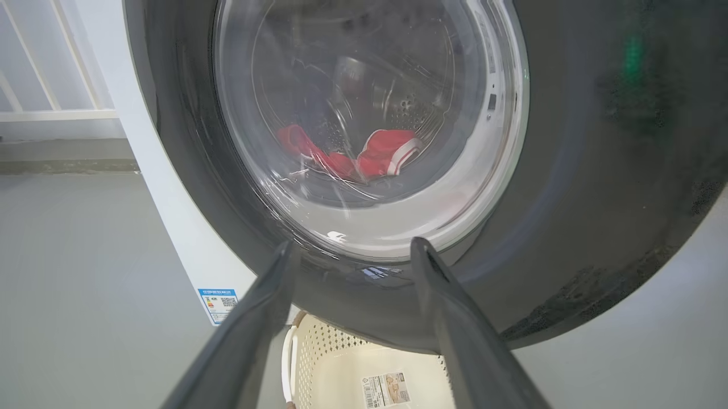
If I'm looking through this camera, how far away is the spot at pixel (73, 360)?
Roughly 46.3 cm.
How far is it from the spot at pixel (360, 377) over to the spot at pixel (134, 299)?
Roughly 50.9 cm.
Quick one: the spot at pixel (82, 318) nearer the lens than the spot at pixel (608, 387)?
No.
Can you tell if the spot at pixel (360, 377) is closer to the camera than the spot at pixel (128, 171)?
Yes.
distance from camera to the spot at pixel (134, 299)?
Roughly 58.0 cm.
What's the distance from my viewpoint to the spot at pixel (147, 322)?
Roughly 53.8 cm.
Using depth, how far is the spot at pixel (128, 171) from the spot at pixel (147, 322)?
Roughly 73.6 cm.
